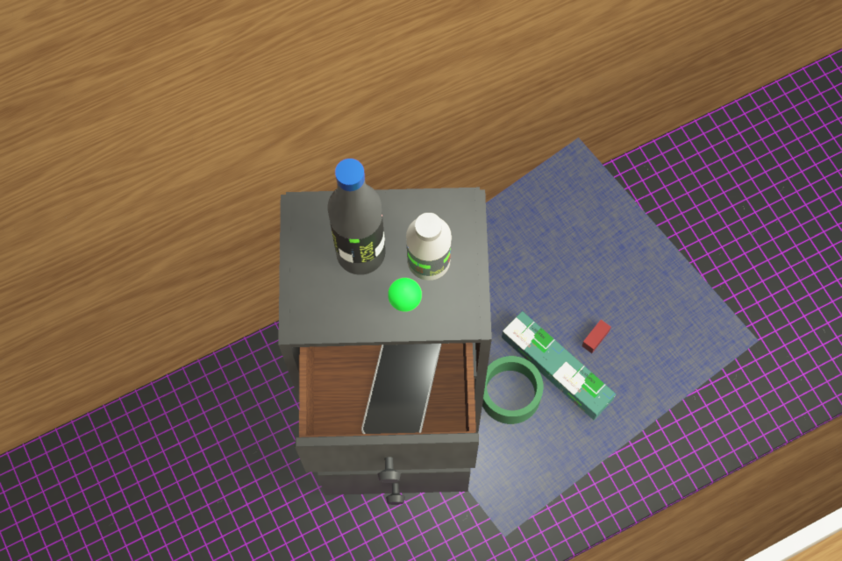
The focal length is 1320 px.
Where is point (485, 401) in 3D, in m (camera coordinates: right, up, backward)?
(0.097, -0.182, -1.984)

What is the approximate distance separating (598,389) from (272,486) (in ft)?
1.69

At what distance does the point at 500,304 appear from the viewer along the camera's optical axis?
6.850ft

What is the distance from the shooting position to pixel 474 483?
1.99m

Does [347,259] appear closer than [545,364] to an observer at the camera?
Yes

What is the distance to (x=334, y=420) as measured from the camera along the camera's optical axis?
168.6 cm

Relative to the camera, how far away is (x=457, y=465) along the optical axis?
164.5 cm

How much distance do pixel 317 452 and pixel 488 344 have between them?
0.24 meters

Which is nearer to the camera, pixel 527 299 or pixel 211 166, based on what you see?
pixel 527 299

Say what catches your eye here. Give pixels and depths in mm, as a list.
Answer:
- bottle (356, 220): 1444 mm
- block (595, 337): 2042 mm

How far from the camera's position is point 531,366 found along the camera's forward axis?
2002 millimetres

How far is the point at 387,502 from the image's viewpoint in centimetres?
189.5

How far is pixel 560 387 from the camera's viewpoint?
2.03 metres

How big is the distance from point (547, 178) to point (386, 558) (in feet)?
2.19

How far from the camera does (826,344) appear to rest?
2062 millimetres

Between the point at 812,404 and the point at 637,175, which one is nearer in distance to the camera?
the point at 812,404

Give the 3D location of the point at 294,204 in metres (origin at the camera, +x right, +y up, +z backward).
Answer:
(-0.155, 0.093, -1.620)

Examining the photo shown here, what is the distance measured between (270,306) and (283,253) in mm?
1189
